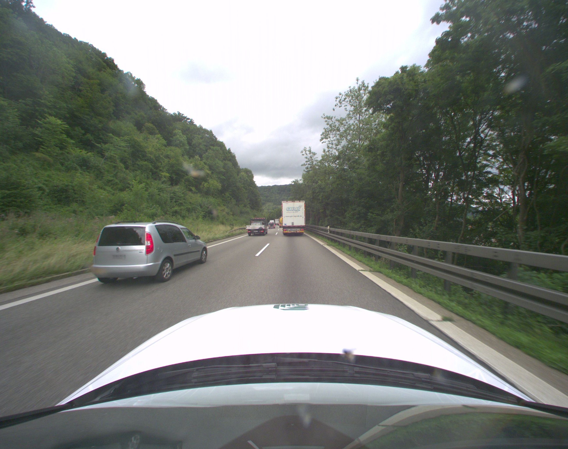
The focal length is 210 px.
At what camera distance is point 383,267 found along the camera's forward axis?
22.6 feet

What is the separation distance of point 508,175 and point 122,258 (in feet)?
75.2

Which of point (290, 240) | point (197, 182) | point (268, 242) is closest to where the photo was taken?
point (268, 242)

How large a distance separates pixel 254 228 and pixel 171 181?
162 feet

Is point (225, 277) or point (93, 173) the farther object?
point (93, 173)

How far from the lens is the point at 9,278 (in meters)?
5.23

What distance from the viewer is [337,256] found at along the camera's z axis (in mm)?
9741

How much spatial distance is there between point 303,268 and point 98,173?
153 ft

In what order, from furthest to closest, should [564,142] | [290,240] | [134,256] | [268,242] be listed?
[290,240] → [268,242] → [564,142] → [134,256]

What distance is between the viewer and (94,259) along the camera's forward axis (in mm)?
4017

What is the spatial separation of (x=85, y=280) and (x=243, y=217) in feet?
195

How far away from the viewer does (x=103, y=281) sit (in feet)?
13.0

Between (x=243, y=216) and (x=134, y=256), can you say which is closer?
(x=134, y=256)

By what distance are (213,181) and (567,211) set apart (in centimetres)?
6228

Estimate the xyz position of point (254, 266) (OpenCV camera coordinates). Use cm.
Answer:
(-117, 150, 742)

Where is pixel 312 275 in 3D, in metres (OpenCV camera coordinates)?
(0.72, 1.47, 6.10)

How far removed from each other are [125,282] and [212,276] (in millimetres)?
2225

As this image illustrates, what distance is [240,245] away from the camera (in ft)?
47.2

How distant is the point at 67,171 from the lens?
110 feet

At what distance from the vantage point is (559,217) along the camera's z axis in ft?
32.1

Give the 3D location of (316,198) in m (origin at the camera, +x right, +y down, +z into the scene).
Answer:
(6.24, -5.37, 45.88)

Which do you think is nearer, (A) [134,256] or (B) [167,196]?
(A) [134,256]

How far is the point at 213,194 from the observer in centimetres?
7366
